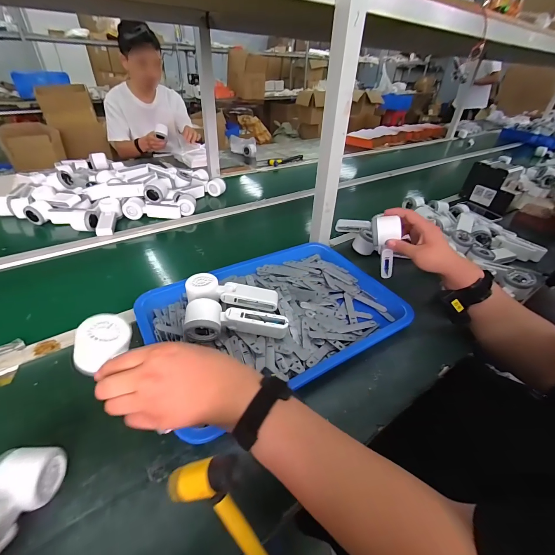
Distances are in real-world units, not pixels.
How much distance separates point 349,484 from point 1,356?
1.881 ft

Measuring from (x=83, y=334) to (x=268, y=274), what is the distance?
1.283 ft

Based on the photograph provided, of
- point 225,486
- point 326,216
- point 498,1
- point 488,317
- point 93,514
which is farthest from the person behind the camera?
point 498,1

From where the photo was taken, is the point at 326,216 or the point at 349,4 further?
the point at 326,216

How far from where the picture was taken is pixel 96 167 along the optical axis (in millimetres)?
1106

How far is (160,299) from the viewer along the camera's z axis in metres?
0.566

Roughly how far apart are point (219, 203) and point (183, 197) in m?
0.179

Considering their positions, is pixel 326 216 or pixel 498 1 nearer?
pixel 326 216

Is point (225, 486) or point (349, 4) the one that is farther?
point (349, 4)

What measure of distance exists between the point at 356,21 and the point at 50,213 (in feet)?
2.996

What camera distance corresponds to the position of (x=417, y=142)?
2.310m

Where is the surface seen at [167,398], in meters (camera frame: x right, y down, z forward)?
(-0.111, 0.122, 0.286)

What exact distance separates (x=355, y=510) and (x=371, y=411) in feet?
0.666

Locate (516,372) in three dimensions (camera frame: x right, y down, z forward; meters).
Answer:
(0.487, 0.195, 0.576)

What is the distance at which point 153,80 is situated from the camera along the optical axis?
149.9cm

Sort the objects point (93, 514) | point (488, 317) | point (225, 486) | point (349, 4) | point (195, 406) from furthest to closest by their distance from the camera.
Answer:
point (488, 317) > point (349, 4) > point (93, 514) > point (195, 406) > point (225, 486)

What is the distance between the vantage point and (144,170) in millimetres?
1034

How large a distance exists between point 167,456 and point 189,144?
143.3 centimetres

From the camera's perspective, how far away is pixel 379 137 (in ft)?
6.379

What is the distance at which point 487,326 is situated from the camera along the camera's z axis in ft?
1.950

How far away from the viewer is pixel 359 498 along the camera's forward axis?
9.78 inches

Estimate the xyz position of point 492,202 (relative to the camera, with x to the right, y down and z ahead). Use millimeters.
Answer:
(843, -295, 1115)

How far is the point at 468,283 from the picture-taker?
0.521 m
